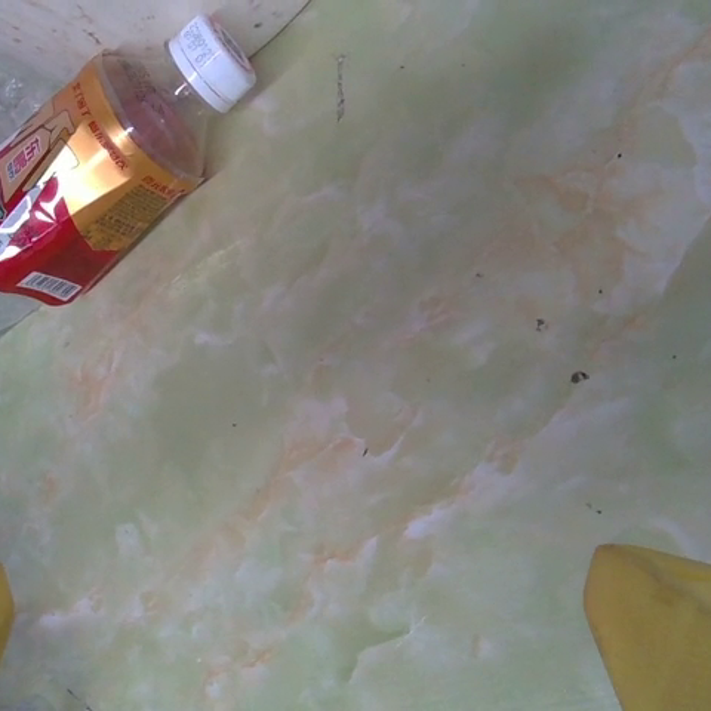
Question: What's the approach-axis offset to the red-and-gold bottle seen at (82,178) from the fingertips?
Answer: 15 centimetres.

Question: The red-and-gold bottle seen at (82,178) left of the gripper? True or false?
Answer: True.

